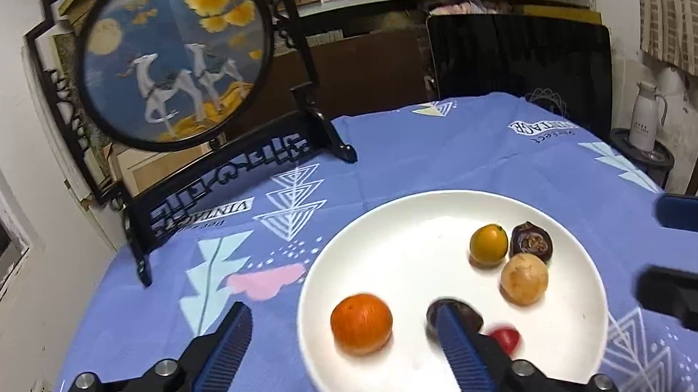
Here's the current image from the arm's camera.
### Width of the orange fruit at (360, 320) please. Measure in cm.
4.4 centimetres.

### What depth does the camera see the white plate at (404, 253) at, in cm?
29.6 centimetres.

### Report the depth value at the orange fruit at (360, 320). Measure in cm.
20.5 centimetres.

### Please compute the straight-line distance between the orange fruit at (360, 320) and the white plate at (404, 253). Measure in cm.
10.9 centimetres.

